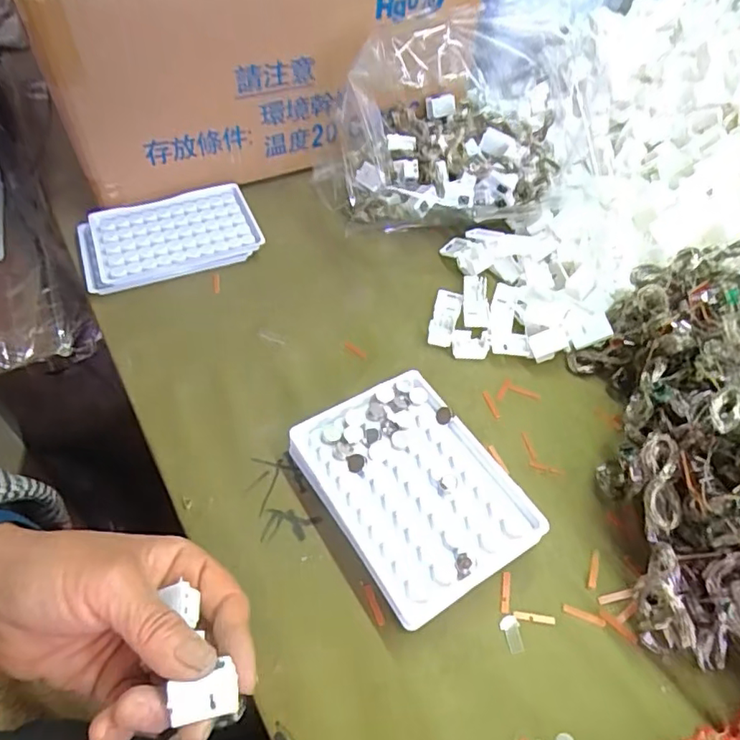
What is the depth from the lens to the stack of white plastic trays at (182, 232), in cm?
48.2
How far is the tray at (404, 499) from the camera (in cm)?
33.0
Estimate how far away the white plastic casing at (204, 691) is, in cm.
23.5
